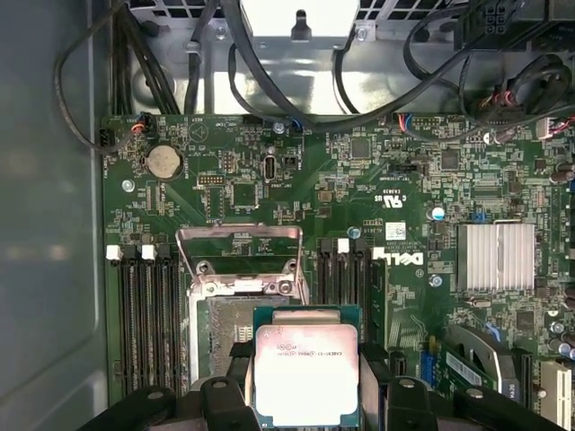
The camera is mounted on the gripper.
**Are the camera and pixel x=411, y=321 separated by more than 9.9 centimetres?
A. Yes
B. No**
A.

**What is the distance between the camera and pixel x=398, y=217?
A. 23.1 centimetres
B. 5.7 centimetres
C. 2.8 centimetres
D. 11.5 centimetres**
A.

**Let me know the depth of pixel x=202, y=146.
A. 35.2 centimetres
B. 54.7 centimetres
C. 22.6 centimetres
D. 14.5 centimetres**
C.

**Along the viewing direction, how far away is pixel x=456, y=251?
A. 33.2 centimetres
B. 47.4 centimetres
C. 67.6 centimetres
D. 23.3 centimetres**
D.

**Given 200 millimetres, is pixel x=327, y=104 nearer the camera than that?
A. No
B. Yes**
A.

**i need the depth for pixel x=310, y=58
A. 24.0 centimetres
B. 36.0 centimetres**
A.

